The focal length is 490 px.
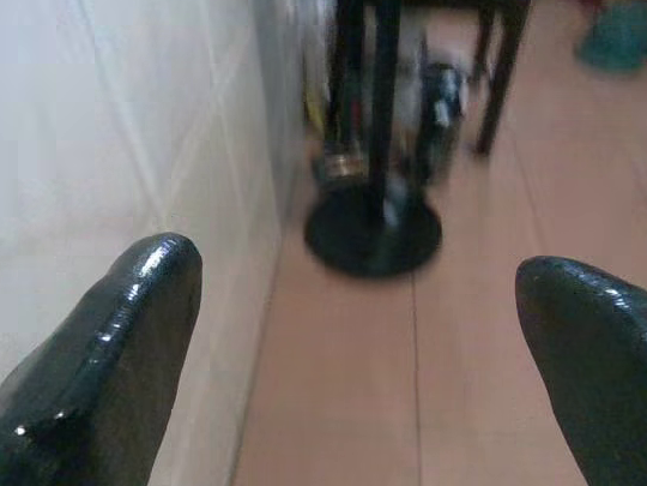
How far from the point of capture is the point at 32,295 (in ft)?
0.864

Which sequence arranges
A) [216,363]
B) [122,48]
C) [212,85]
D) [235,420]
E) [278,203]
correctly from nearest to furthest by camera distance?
[122,48]
[212,85]
[216,363]
[235,420]
[278,203]

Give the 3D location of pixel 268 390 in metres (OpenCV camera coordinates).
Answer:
(-0.096, 0.258, 0.858)

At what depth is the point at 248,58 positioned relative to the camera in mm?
672

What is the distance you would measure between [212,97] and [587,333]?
0.515m

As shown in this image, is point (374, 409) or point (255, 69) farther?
point (374, 409)

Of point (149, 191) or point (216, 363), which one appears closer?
point (149, 191)

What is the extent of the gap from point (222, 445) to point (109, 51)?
0.570 meters

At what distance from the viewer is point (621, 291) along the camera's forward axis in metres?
0.078

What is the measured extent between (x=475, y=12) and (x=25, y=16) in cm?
98.6

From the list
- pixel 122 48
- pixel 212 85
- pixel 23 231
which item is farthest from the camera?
pixel 212 85

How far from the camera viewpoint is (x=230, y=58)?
589 millimetres

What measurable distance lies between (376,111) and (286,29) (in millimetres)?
261

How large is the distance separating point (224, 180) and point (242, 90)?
14.0cm

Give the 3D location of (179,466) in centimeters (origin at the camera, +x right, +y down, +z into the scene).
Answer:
(-15.3, 23.6, 52.1)

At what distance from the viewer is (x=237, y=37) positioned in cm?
61.3

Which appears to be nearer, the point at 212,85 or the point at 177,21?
the point at 177,21

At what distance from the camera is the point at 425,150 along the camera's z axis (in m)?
1.096

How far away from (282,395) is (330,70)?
718 mm

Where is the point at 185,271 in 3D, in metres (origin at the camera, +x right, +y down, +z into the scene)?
(-0.026, 0.005, 0.093)

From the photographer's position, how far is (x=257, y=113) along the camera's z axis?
747 mm

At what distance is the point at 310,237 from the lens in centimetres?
103.1

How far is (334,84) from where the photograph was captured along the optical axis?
1124 millimetres
